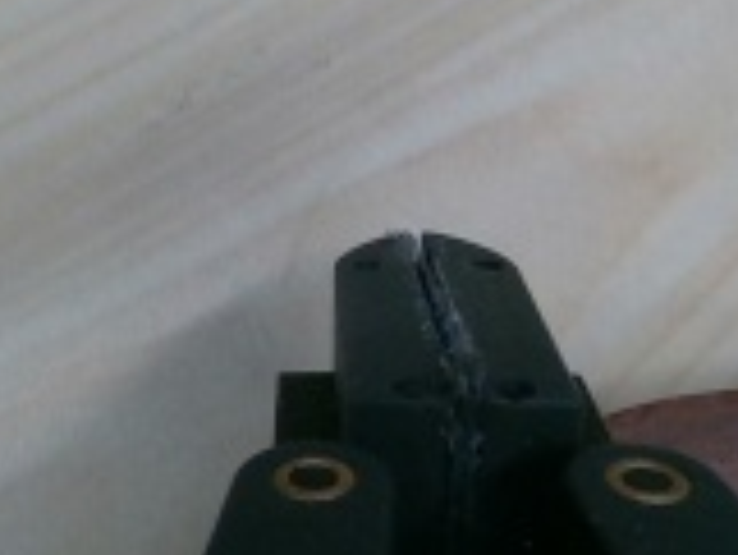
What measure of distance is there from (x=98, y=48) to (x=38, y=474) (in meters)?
0.058

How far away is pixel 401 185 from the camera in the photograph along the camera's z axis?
0.429ft

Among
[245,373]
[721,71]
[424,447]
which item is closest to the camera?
[424,447]

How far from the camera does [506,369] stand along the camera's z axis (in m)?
0.081

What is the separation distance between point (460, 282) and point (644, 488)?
0.090 ft

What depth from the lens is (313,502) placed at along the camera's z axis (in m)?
0.069

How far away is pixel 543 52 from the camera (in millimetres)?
140

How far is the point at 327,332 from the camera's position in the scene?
0.123m

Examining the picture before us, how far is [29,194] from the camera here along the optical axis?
4.98 inches

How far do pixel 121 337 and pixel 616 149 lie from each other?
70 mm

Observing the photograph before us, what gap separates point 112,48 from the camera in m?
0.135

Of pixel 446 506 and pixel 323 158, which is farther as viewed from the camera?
pixel 323 158

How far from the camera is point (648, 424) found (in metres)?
0.101

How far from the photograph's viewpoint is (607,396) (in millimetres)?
122

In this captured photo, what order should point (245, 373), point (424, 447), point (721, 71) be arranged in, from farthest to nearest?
point (721, 71) → point (245, 373) → point (424, 447)

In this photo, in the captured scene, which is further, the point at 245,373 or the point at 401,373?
the point at 245,373

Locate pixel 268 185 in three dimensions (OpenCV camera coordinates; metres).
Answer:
(-0.013, -0.012, 0.129)

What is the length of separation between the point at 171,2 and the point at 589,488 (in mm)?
97

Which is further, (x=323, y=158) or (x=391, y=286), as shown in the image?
(x=323, y=158)

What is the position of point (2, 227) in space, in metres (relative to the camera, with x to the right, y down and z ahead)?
(-0.047, -0.006, 0.124)

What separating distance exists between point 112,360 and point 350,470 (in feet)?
0.184

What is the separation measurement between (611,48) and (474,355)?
0.245ft

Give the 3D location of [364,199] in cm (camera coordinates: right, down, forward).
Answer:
(-0.1, -1.0, 13.0)
